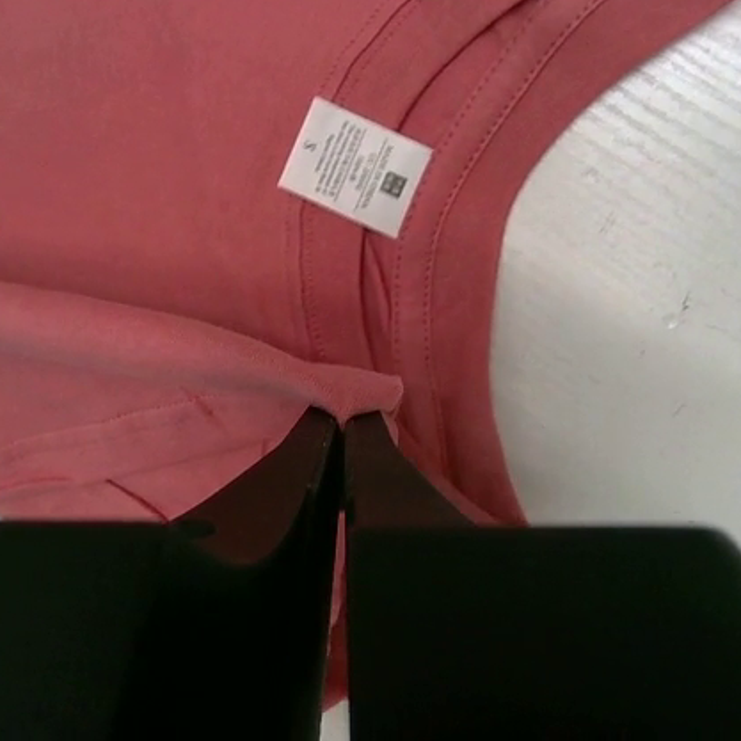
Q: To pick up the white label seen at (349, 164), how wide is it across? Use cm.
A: 3.4
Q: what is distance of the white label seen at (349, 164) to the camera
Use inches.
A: 7.1
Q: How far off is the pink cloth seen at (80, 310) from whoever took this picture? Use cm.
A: 19.1
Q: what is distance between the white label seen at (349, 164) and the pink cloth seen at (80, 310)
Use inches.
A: 3.3
